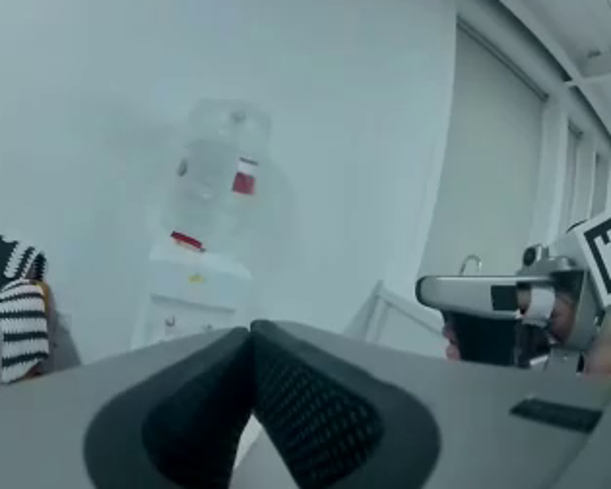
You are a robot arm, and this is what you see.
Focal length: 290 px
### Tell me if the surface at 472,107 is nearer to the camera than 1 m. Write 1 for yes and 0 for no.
0

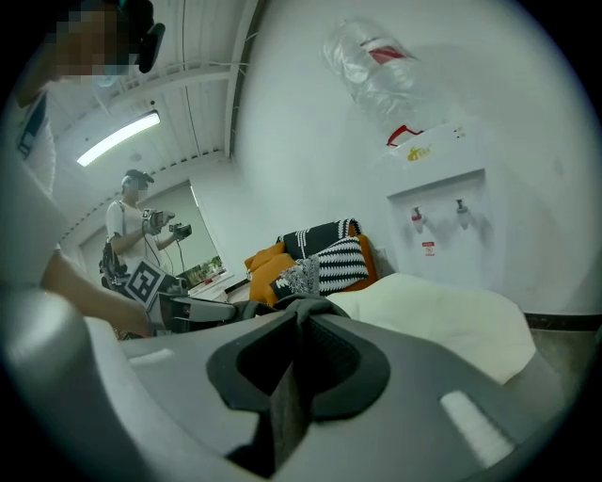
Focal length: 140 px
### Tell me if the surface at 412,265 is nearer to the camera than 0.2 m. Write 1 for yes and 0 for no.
0

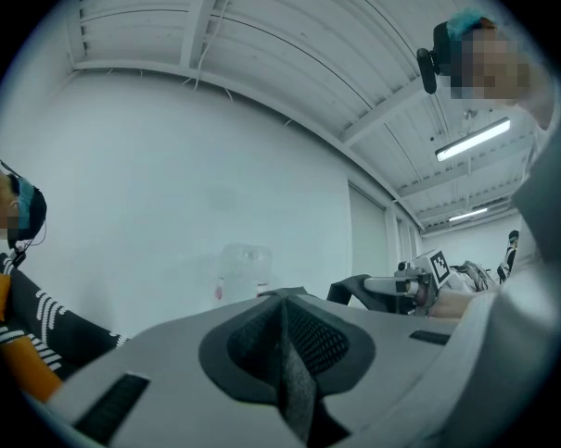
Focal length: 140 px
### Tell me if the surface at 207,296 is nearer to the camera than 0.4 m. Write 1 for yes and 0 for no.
0

